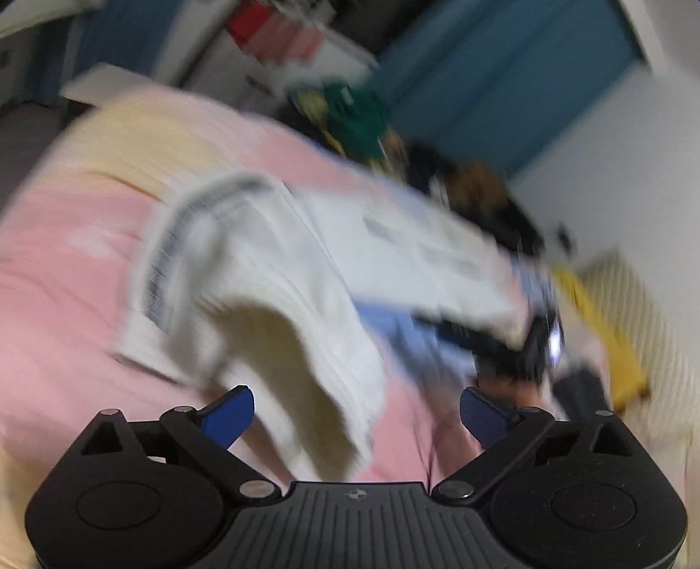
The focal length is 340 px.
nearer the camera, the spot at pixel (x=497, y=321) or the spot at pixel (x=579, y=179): spot at pixel (x=497, y=321)
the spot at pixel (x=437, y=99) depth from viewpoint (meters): 1.68
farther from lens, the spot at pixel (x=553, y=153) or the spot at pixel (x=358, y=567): spot at pixel (x=553, y=153)
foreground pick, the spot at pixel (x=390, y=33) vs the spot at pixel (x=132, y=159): spot at pixel (x=132, y=159)
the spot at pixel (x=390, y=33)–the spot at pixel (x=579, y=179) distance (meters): 1.53
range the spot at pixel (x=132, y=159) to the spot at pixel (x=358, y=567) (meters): 0.44
